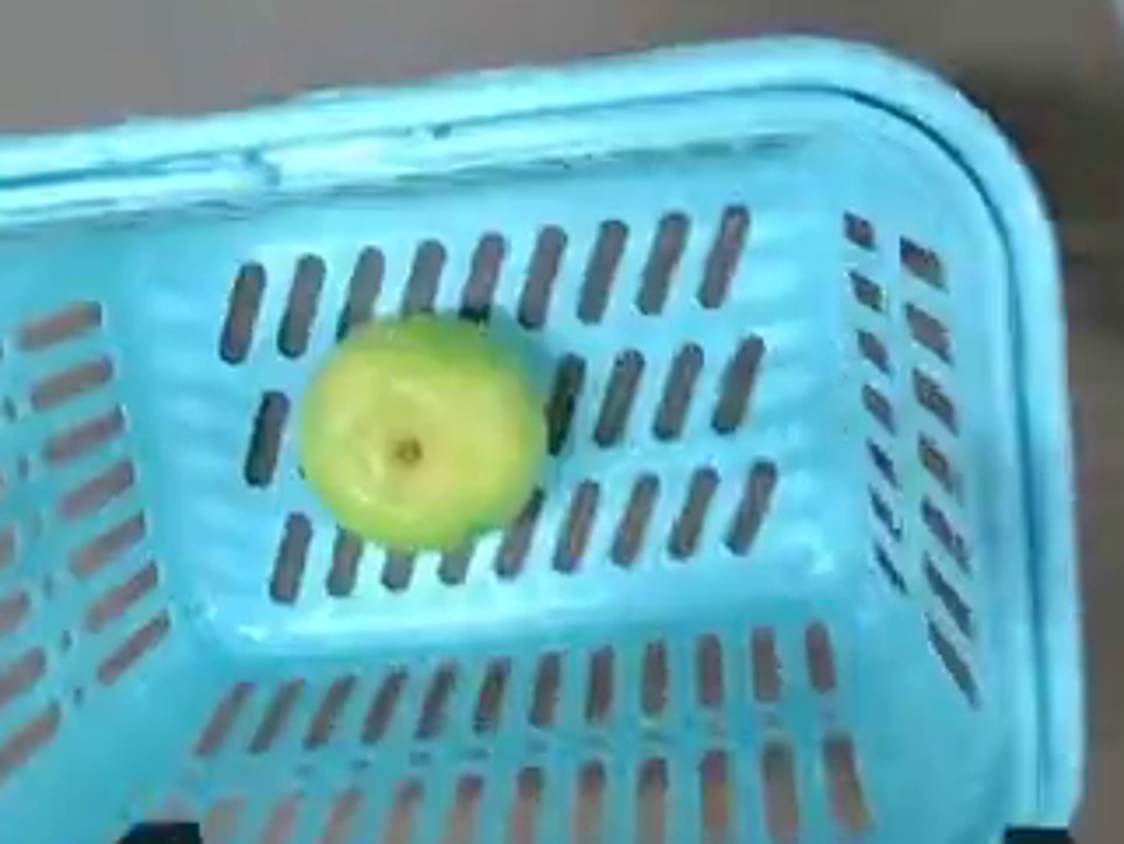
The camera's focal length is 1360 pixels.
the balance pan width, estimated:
No balance pan in this image.
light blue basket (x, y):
(397, 131)
